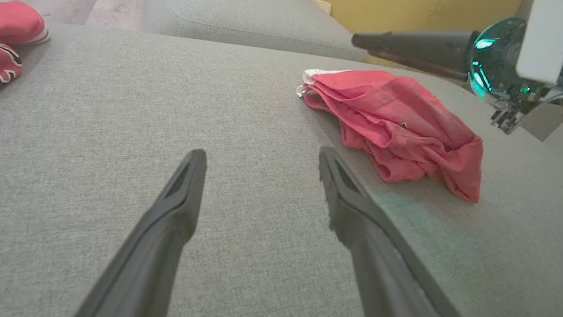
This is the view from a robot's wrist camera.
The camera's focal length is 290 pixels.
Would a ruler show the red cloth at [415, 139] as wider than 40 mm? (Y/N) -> Y
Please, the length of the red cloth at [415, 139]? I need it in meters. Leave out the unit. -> 0.193
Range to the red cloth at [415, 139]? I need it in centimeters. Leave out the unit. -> 25.9
